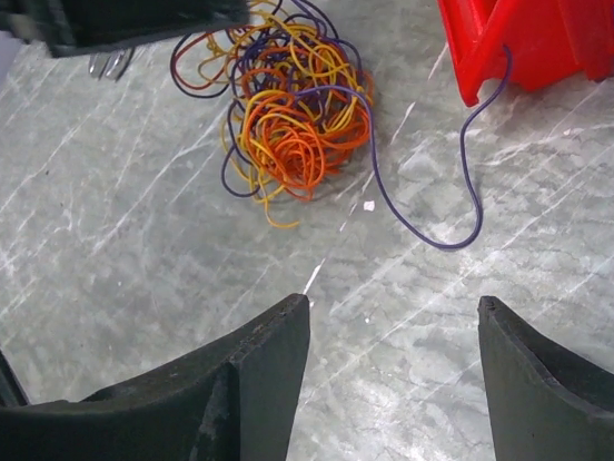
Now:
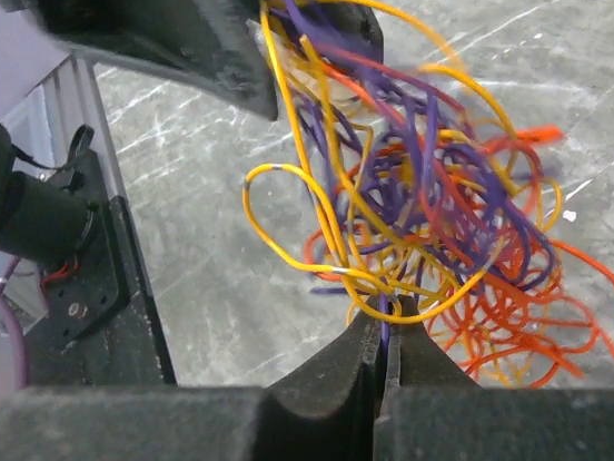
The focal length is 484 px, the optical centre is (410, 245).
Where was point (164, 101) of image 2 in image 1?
[4, 229]
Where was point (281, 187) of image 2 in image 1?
[128, 273]
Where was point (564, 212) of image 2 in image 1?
[364, 204]
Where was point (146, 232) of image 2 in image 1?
[20, 364]
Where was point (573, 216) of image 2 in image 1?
[372, 205]
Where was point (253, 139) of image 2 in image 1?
[91, 237]
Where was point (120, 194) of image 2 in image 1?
out of view
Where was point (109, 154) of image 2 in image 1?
out of view
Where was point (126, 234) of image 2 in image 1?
[1, 374]
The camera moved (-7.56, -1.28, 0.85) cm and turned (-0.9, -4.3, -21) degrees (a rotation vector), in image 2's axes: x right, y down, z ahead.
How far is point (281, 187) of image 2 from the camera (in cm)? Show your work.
In image 1: (128, 273)
Lens distortion: small
Without the rotation = (128, 273) rotated by (0.9, 4.3, 21) degrees = (183, 172)
Shift in x = 183 - 281 = -98 px
Pixels from centre = 183 - 410 = -227 px
Depth = (focal length · move right - pixels from centre · move ahead) / shift = (484 · (-7.56) - (-227) · 0.85) / (-98) = (-3659.04 - (-192.95)) / (-98) = -3466.09 / (-98) = 35.4 cm
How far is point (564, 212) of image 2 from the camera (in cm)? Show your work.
In image 1: (364, 204)
Lens distortion: small
Without the rotation = (364, 204) rotated by (0.9, 4.3, 21) degrees = (419, 189)
Shift in x = 419 - 564 = -145 px
Pixels from centre = 419 - 410 = 9 px
Depth = (focal length · move right - pixels from centre · move ahead) / shift = (484 · (-7.56) - 9 · 0.85) / (-145) = (-3659.04 - 7.65) / (-145) = -3666.69 / (-145) = 25.3 cm
